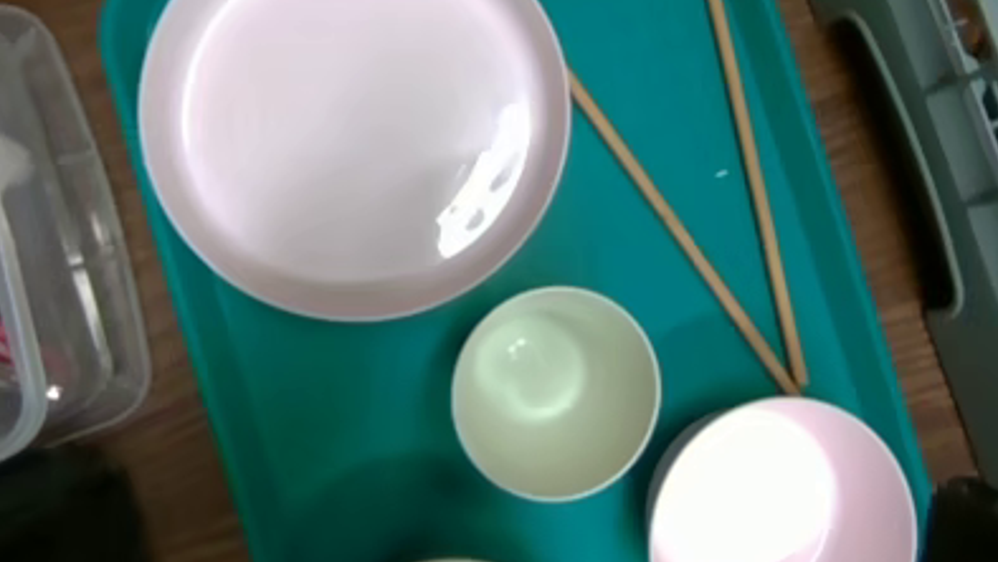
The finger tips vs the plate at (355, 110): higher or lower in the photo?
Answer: Lower.
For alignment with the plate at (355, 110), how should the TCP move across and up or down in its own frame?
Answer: Left 8.1 cm, down 4.8 cm.
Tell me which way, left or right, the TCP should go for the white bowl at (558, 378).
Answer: Right.
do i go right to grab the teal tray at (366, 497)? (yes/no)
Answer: No.
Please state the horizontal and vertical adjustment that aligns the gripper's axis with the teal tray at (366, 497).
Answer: Left 7.5 cm, down 20.2 cm.
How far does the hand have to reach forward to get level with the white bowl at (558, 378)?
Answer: 23.6 cm.
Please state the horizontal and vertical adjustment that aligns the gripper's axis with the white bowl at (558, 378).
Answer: Right 1.1 cm, down 16.0 cm.
